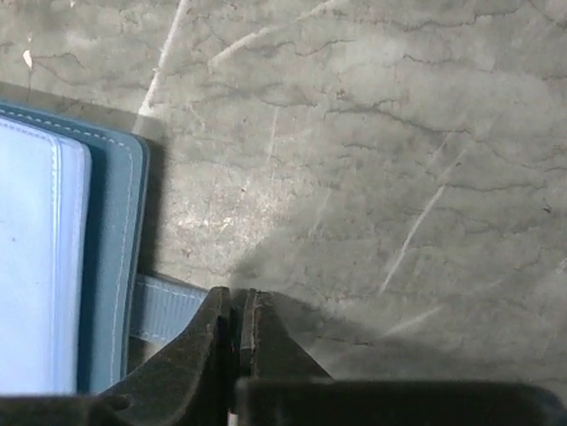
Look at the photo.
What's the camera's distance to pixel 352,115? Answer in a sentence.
The depth of pixel 352,115 is 13.1 cm.
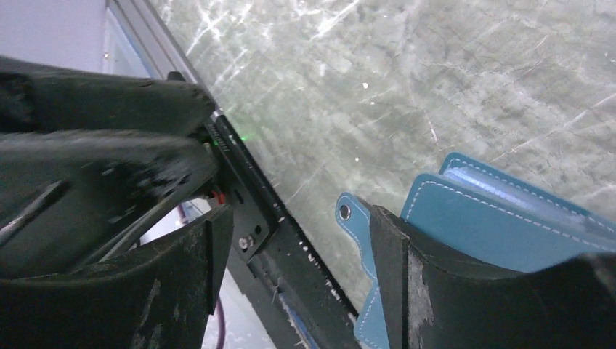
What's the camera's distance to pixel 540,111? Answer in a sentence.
The depth of pixel 540,111 is 12.8 cm.
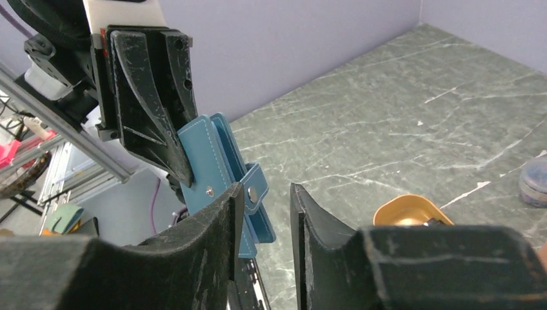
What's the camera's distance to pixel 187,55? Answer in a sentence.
The depth of pixel 187,55 is 23.5 cm.
